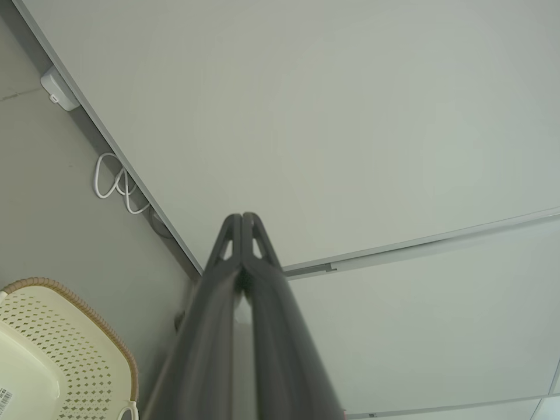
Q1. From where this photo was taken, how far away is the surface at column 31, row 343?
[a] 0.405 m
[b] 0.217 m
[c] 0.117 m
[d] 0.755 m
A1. [a] 0.405 m

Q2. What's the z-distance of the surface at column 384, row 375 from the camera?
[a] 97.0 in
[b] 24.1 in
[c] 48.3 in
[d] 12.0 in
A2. [c] 48.3 in

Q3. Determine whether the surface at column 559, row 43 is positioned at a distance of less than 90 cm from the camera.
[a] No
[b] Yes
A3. [b] Yes

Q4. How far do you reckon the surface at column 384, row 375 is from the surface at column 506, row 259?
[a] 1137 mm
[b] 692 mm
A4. [b] 692 mm

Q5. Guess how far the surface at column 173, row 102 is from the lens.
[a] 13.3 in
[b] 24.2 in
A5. [b] 24.2 in

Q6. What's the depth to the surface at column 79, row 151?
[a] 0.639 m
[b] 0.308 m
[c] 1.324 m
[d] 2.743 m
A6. [a] 0.639 m

